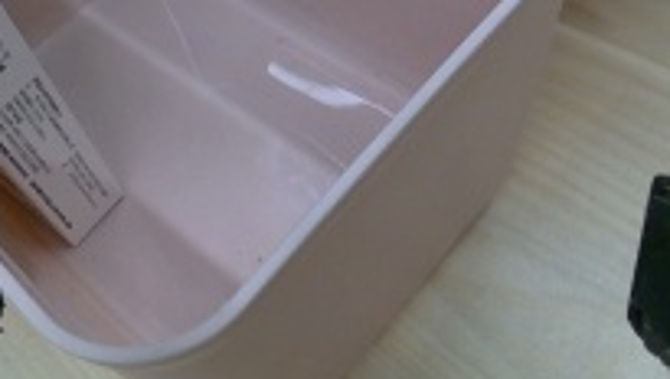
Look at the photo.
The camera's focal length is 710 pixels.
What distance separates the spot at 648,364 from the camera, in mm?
around 234 mm
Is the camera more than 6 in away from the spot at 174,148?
yes
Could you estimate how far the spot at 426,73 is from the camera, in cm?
around 28.0 cm
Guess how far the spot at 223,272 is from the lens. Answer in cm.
around 25.8 cm
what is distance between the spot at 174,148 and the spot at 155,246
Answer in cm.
around 4.4 cm
